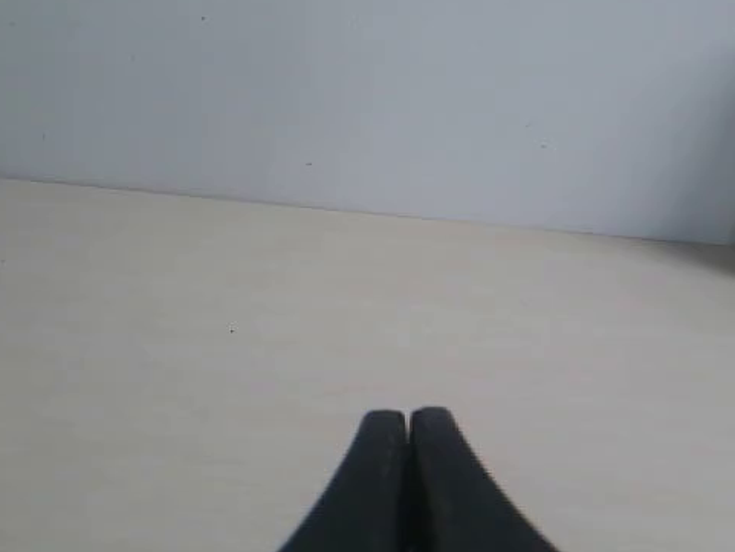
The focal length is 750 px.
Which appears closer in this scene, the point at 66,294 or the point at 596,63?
the point at 66,294

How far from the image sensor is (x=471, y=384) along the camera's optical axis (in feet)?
1.573

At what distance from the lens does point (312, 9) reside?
0.619m

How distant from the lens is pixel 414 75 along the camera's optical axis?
634mm

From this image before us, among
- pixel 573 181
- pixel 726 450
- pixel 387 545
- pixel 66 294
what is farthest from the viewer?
pixel 573 181

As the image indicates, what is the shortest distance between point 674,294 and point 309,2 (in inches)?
14.93

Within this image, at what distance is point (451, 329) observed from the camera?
1.757 feet

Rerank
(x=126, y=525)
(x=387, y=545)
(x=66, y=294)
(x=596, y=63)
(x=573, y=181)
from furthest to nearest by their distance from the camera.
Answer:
(x=573, y=181) > (x=596, y=63) > (x=66, y=294) > (x=126, y=525) > (x=387, y=545)

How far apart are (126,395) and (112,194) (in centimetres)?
30.4

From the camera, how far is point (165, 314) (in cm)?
53.3

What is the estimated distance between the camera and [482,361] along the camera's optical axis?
50.2 cm

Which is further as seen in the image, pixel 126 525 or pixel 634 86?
pixel 634 86

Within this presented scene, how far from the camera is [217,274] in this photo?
0.584 metres

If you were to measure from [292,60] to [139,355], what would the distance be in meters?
0.291

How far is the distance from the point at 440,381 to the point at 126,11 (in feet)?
1.354

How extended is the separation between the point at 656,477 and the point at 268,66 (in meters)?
0.444

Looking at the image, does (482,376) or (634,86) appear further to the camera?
(634,86)

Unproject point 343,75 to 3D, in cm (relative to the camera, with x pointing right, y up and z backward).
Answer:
(-2.1, 17.1, -64.2)

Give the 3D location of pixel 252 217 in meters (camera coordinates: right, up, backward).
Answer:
(-0.103, 0.052, -0.679)

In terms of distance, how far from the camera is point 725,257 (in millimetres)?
664

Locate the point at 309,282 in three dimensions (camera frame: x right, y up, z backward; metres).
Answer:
(-0.045, -0.005, -0.583)

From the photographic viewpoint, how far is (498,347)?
20.37 inches

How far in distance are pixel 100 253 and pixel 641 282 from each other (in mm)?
436
